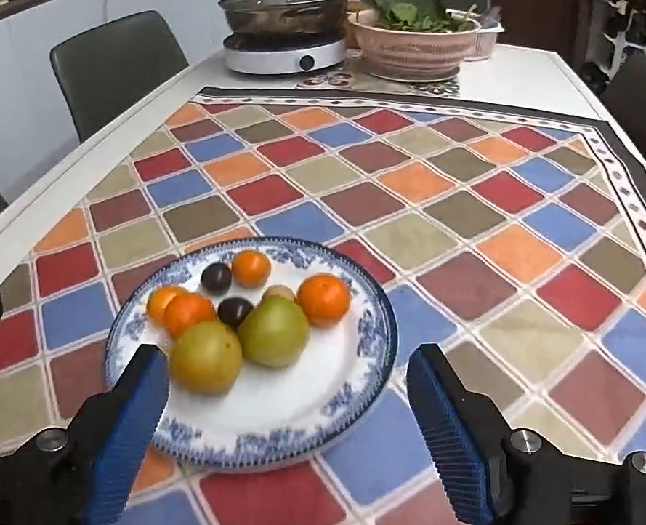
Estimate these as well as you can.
The range offset of point (400,171) beyond point (162,281) is 6 inches.
The distance between the lens and point (396,452) is 10 inches.
For point (10,33) versus point (610,147), closer to the camera is point (610,147).
The distance between the lens and point (461,283) is 15 inches.
Relative to the camera, point (520,238) sits at a depth of 16 inches.
